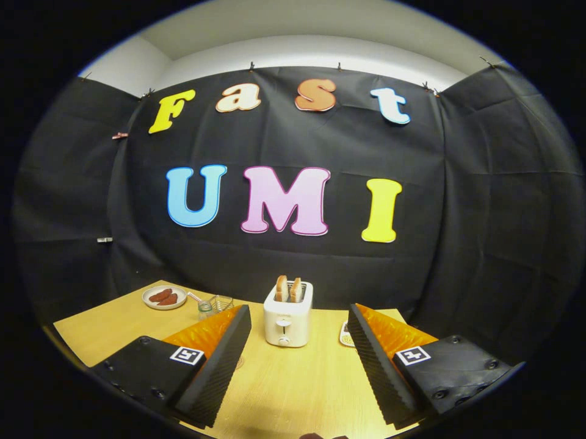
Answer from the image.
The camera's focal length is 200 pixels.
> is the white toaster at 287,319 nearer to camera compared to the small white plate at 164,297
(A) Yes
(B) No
(A)
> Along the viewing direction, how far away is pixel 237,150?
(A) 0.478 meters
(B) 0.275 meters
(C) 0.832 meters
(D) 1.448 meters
(C)
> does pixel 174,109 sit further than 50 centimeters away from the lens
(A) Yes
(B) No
(A)
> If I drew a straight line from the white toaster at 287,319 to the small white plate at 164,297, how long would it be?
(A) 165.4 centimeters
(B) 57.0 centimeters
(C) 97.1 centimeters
(B)
